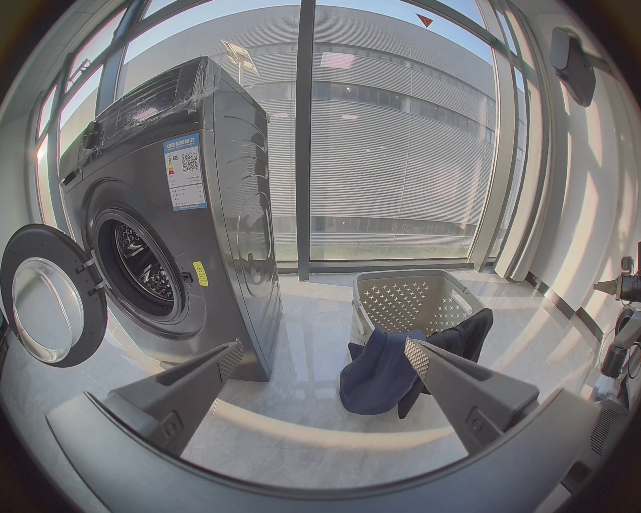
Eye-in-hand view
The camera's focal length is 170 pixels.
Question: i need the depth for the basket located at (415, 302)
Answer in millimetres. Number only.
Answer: 608

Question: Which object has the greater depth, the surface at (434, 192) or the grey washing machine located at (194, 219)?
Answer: surface at (434, 192)

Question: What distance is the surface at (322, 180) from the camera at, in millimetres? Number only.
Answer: 958

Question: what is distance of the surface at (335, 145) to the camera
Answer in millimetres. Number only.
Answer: 867

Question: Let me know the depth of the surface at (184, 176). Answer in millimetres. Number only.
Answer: 202

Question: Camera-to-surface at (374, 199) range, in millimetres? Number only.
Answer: 1029

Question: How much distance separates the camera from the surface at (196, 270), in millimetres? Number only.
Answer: 279

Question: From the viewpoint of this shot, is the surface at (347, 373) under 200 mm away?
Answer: No.

